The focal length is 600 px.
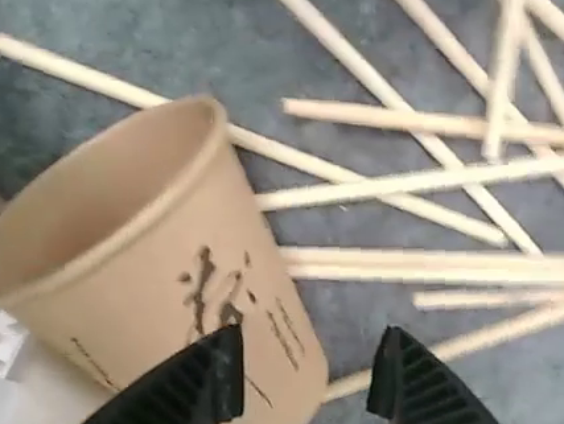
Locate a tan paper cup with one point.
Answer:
[145, 264]

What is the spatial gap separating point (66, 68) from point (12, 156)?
0.033 meters

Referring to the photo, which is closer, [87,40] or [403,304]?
[87,40]

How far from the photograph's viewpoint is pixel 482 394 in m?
0.253

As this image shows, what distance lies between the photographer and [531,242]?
22.8 centimetres

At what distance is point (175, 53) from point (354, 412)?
15.2 centimetres

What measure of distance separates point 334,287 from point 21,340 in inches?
4.27

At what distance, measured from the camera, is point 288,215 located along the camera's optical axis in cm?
20.7

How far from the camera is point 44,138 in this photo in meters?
0.187

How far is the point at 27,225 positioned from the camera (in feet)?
0.609

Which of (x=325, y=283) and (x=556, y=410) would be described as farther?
(x=556, y=410)

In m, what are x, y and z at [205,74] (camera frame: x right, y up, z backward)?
(-0.024, 0.043, -0.191)

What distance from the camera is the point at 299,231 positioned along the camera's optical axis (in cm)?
21.0

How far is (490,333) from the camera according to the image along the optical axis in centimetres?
23.8

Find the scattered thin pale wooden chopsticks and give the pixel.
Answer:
[449, 126]

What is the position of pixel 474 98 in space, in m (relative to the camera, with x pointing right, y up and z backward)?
(0.066, 0.039, -0.211)

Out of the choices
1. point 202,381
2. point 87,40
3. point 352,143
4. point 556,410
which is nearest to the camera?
point 202,381

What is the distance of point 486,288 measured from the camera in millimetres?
230

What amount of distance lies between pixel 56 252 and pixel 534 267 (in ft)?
0.564
